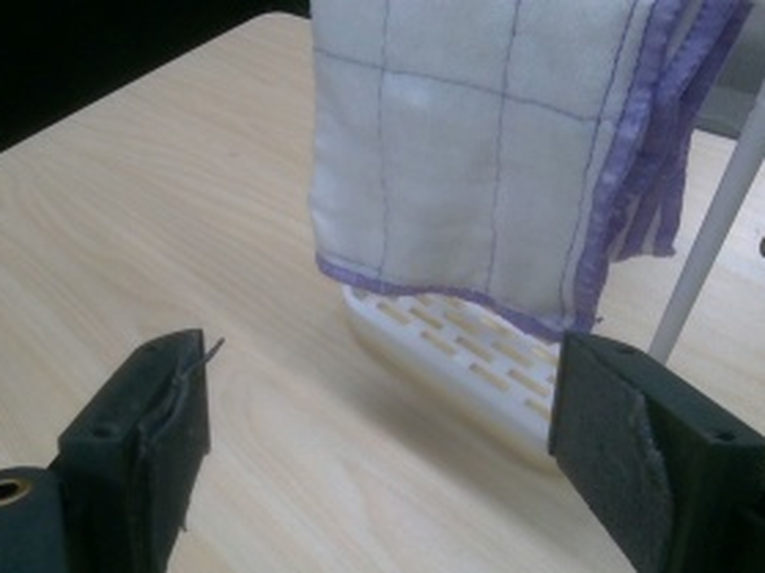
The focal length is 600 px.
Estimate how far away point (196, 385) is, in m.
0.089
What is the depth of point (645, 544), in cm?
7.6
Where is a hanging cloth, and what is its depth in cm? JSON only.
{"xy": [472, 152], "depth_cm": 18.9}
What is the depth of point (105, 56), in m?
1.076
